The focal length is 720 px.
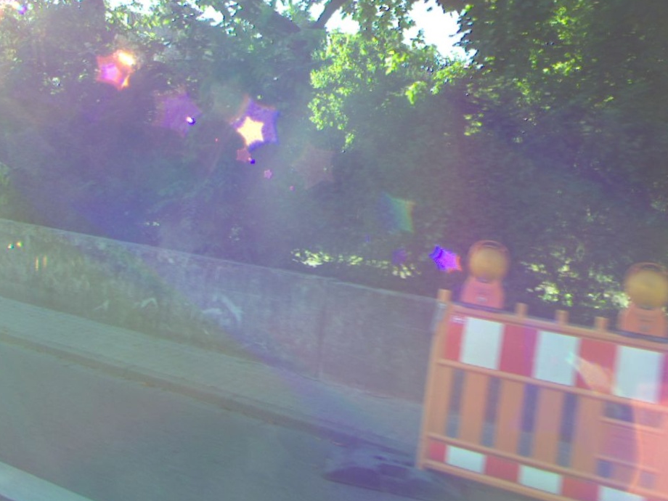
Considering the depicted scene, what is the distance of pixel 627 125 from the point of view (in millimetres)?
6406

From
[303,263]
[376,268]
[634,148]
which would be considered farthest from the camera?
[303,263]

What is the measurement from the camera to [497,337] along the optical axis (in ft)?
13.1

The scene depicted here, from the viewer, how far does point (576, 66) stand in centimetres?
808

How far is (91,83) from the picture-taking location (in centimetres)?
938

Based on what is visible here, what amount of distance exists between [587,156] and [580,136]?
0.26 metres

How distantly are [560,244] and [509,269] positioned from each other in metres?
0.50

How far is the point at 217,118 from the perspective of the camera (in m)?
8.16

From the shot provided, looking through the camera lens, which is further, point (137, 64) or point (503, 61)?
point (137, 64)

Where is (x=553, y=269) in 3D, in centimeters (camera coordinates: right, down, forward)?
(204, 16, 673)

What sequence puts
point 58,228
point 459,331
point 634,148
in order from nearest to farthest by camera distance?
point 459,331 < point 634,148 < point 58,228

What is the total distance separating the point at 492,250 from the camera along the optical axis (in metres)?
6.68

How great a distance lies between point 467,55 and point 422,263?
7.30ft

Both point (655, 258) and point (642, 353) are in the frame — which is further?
point (655, 258)

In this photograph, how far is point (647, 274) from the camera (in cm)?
673

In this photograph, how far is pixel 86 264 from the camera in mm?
7046

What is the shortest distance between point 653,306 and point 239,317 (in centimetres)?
729

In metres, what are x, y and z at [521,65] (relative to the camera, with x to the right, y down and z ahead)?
(1.87, -1.77, 7.11)

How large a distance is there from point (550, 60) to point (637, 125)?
1.13m

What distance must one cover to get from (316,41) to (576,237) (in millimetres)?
3866

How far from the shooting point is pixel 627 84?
6.79m

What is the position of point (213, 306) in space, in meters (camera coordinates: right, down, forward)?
(-1.06, 0.47, 6.36)

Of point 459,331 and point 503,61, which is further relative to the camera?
point 503,61
